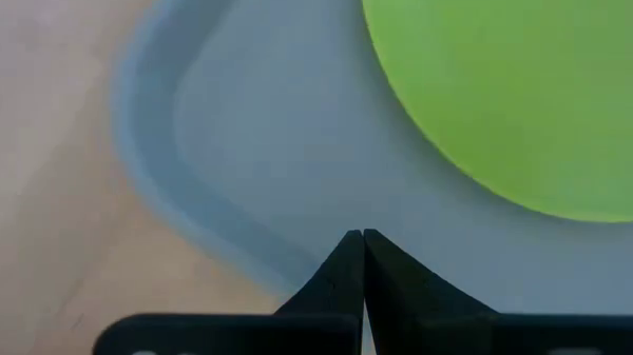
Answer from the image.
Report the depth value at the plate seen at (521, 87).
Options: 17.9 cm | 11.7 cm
17.9 cm
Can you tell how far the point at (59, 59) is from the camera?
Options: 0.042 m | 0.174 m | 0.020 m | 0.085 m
0.174 m
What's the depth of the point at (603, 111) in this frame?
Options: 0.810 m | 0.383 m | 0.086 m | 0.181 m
0.181 m
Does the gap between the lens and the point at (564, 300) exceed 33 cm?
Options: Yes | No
No
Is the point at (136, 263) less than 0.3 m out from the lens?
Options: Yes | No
Yes
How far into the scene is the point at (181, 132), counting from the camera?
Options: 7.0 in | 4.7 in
7.0 in
